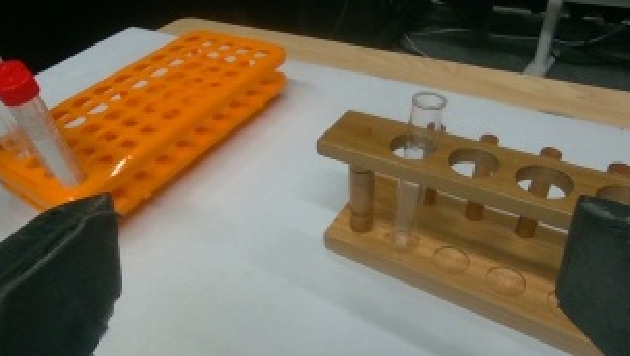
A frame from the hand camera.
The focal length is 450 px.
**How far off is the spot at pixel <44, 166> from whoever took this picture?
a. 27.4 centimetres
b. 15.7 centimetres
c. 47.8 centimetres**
a

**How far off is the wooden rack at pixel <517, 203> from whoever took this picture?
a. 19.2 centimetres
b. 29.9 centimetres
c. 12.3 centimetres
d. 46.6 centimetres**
a

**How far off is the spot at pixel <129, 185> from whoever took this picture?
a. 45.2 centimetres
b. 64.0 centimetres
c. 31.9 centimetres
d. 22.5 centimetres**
c

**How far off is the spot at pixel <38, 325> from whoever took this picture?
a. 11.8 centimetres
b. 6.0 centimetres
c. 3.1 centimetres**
b

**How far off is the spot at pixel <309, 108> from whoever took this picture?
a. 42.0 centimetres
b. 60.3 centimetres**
a

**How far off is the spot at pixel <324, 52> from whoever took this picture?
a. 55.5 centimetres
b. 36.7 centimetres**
a

